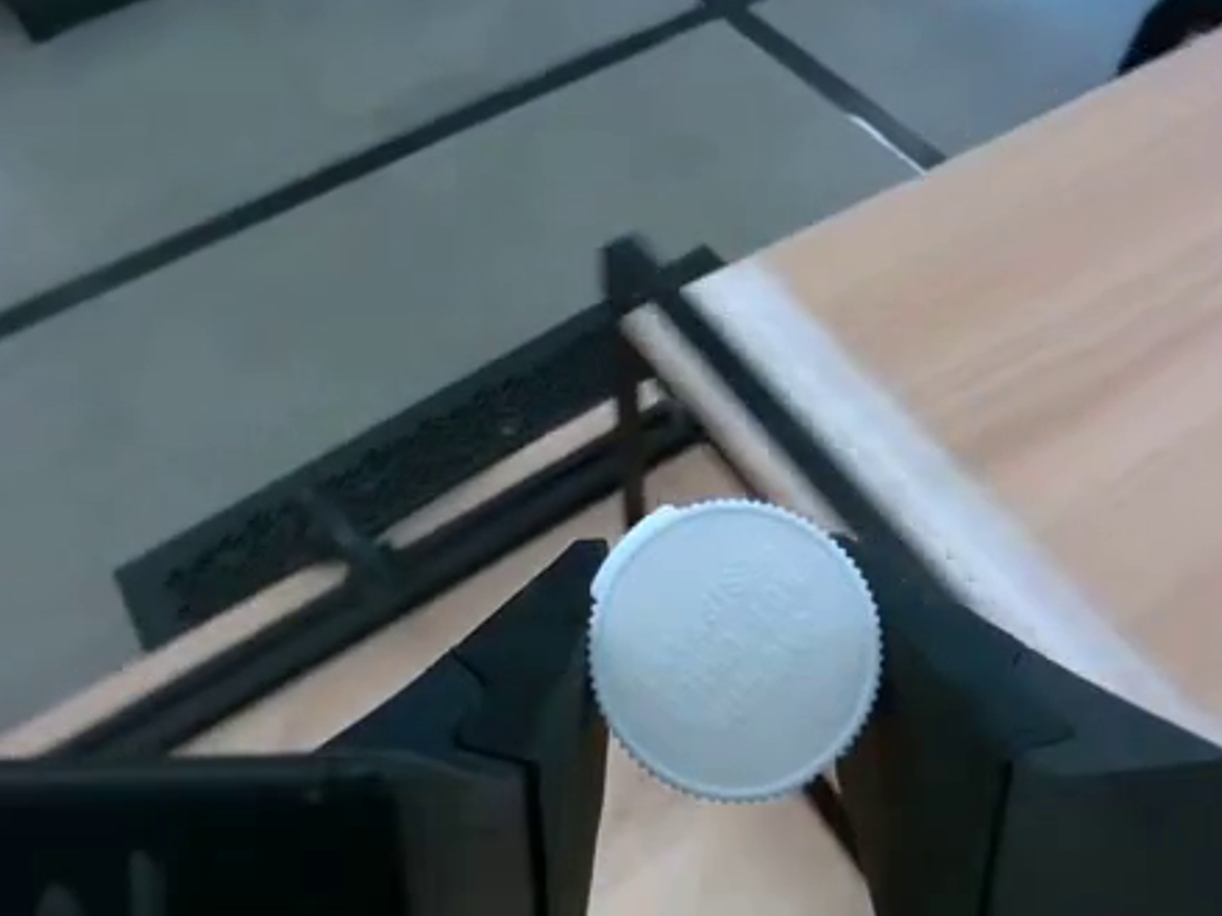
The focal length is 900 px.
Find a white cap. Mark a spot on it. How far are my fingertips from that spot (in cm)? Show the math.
Where the fingertips would meet: pixel (705, 581), depth ≈ 11.0 cm
White cap: pixel (733, 627), depth ≈ 8.2 cm
Ahead = object depth - fingertip depth = 8.2 - 11.0 = -2.8 cm
Right of the fingertips ≈ 0.0 cm
Down from the fingertips ≈ 0.0 cm
Distance = sqrt(ahead^2 + right^2 + down^2) = sqrt((-2.8)^2 + 0.0^2 + 0.0^2) = 2.8 cm
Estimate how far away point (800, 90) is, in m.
1.86
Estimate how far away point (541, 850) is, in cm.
6.3
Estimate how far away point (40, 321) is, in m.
1.61
